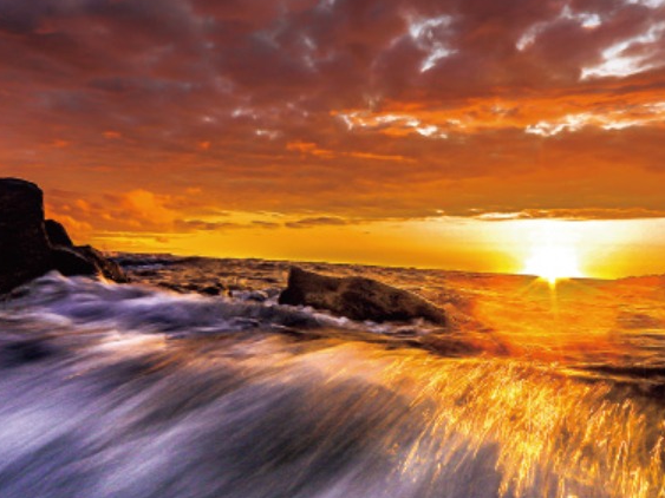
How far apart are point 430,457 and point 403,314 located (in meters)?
3.85

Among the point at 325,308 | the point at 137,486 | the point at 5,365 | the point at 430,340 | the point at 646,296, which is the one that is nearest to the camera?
the point at 137,486

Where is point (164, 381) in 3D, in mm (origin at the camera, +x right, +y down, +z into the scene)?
(-1230, 974, 3754)

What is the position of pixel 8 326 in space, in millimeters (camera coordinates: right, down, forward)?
(-3032, 737, 4748)

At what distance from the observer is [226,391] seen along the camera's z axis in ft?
11.6

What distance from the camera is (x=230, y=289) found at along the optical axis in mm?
8805

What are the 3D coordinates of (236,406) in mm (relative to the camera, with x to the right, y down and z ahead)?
(-626, 1016, 3333)

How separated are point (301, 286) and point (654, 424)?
425 centimetres

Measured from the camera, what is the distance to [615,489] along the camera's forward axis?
233 centimetres

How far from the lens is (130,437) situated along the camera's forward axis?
10.1 feet

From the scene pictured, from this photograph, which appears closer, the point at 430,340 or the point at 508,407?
the point at 508,407

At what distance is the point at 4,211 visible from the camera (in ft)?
20.0

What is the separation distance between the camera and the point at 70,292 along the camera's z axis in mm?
5926

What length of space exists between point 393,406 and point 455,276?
65.4 ft

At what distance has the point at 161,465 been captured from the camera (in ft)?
9.11

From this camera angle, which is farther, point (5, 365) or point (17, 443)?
point (5, 365)

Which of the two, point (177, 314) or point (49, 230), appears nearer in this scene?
point (177, 314)

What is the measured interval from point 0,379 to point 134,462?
1.63 metres

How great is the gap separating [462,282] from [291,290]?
12954 mm

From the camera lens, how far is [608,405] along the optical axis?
10.2ft

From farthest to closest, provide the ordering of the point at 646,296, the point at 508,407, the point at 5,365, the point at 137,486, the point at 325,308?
the point at 646,296 > the point at 325,308 > the point at 5,365 > the point at 508,407 > the point at 137,486

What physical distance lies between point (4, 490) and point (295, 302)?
13.4 feet

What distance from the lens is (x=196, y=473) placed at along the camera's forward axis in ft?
8.80
